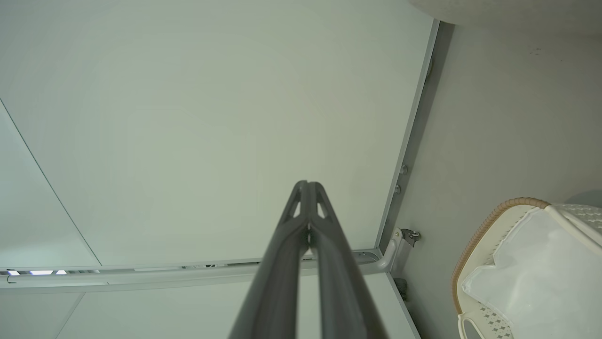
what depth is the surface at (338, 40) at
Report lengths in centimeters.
59.8 cm
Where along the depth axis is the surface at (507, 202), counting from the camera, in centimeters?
34.1 cm
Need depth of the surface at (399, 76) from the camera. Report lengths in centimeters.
65.6 cm
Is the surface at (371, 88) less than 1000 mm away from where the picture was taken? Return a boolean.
true
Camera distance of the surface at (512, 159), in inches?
18.7 in
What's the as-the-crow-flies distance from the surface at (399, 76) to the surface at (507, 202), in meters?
0.445 m
